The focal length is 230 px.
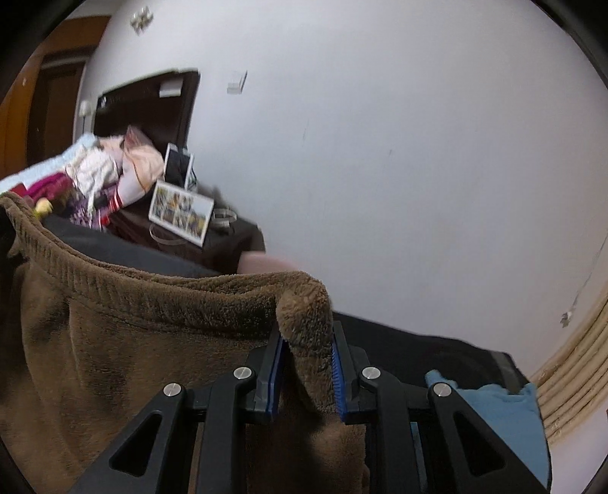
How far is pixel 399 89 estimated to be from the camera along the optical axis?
501 mm

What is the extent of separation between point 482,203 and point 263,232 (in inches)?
30.55

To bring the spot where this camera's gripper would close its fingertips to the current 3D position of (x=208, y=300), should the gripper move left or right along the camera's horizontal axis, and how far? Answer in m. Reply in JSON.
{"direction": "left", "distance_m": 0.061}

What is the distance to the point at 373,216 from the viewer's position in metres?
0.700

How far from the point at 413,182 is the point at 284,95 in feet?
1.702

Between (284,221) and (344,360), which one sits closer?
(344,360)

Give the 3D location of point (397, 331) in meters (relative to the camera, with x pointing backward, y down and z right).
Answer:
(-0.312, 0.091, 0.129)

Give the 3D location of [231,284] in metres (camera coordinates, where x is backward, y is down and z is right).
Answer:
(-0.138, 0.011, -0.047)

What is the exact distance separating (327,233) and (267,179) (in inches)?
11.49

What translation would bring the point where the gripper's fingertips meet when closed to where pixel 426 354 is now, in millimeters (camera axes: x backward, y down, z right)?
(-156, 86, 166)

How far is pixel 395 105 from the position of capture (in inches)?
20.84

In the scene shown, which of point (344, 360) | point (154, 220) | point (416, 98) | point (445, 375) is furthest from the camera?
point (154, 220)

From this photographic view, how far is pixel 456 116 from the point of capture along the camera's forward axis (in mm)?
466

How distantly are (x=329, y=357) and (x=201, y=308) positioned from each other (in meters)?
0.083

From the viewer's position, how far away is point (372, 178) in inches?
25.69

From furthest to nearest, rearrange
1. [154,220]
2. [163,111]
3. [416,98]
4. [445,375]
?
[163,111]
[154,220]
[416,98]
[445,375]

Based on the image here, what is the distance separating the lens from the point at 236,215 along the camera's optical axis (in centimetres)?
86.9

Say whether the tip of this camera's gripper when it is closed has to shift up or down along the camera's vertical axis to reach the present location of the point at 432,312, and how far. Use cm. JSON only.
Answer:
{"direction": "down", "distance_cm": 12.2}

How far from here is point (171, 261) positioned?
0.979ft

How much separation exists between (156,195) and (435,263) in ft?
3.167

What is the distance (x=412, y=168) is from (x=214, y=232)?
0.657 meters

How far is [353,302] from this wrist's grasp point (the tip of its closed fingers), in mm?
747

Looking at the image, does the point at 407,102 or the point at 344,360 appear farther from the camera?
the point at 407,102

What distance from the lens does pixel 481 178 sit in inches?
20.03

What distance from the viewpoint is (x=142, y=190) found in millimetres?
737

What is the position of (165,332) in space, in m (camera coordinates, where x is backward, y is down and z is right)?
(-0.128, 0.042, -0.093)

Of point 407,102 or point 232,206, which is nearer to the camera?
point 407,102
